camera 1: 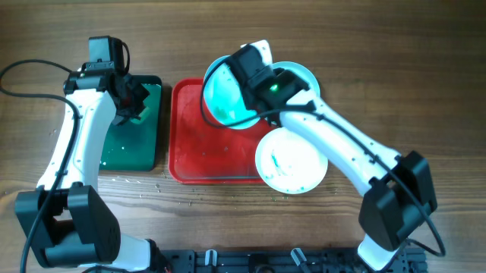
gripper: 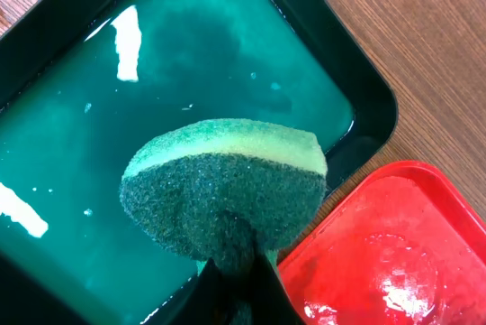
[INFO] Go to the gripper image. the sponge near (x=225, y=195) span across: 54 millimetres
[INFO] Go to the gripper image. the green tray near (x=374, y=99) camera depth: 192 millimetres
